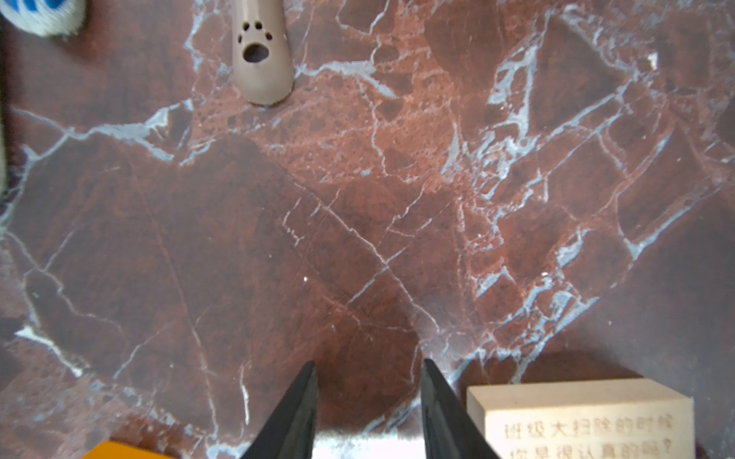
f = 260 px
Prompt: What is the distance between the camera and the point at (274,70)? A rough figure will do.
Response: 9 centimeters

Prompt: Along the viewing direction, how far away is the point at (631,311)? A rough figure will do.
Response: 10 centimeters

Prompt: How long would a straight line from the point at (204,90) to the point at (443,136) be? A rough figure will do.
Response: 9 centimeters

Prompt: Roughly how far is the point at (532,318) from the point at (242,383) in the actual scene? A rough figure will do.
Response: 11 centimeters

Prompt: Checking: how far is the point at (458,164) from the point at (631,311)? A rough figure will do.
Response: 9 centimeters

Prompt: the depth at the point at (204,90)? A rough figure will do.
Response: 10 centimeters

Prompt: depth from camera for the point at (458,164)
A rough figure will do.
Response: 10 centimeters

